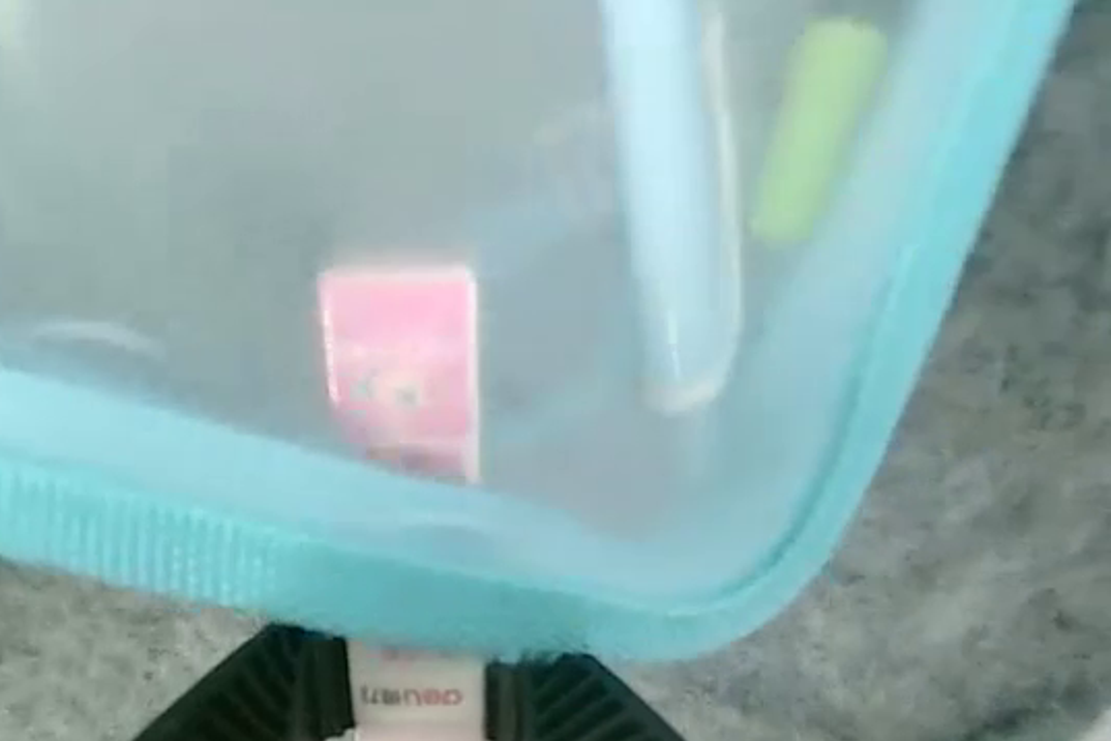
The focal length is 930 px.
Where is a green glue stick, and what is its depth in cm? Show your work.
Position in the image: (841, 56)
Edge pixels: (778, 117), (849, 145)
Span in the image = sqrt((849 - 778)^2 + (145 - 117)^2) = 76 px
Actual span: about 1.3 cm
Depth = focal length * actual span / span in the image = 930 * 1.3 / 76 = 15.9 cm
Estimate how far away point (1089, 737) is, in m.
0.219
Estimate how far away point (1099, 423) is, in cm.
18.4
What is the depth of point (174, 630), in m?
0.212
